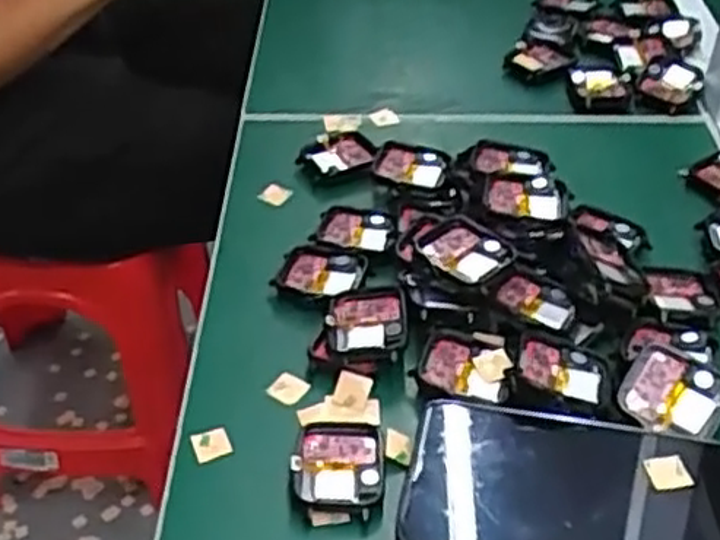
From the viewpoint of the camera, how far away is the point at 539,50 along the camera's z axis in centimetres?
66.9

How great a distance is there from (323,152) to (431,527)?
0.868ft

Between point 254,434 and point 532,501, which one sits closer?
point 532,501

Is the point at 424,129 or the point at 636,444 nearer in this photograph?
the point at 636,444

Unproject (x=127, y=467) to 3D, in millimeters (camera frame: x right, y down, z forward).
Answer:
(-292, 249, 1172)

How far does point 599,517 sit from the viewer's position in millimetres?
370

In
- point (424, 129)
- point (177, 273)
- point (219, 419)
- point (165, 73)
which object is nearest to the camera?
point (219, 419)

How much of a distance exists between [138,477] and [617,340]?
87.7 cm

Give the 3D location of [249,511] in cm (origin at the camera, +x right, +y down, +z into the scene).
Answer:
(-4.6, 9.9, 38.5)

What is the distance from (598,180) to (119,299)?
0.606 m

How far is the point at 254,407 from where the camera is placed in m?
0.427

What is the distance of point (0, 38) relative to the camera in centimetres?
77.6

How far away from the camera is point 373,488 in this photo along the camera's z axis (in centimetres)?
38.2

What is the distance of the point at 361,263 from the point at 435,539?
16.4 centimetres

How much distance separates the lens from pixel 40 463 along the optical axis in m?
1.160

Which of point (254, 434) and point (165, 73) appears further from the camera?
point (165, 73)

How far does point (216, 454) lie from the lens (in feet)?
1.347

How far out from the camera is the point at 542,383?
41.0cm

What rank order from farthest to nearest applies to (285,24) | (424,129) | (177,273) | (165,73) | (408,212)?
(177,273) > (165,73) > (285,24) > (424,129) > (408,212)

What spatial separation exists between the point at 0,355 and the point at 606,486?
1.266 metres

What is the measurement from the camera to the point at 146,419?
114.4 centimetres

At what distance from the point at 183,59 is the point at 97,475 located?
1.779 ft

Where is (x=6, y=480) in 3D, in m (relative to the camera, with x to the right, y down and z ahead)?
(-0.474, 0.283, 1.241)
